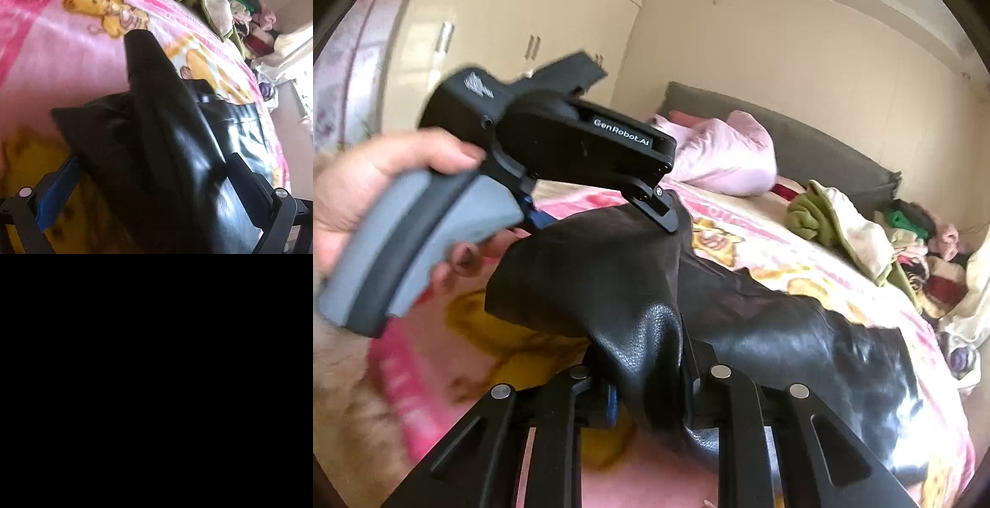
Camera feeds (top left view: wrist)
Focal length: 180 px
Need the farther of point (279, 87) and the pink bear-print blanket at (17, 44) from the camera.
point (279, 87)

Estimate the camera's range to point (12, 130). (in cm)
13.0 centimeters

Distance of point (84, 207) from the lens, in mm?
148 millimeters

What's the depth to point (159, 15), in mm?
427 millimeters

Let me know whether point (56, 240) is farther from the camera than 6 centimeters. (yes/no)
yes

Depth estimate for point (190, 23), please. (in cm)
57.4 centimeters

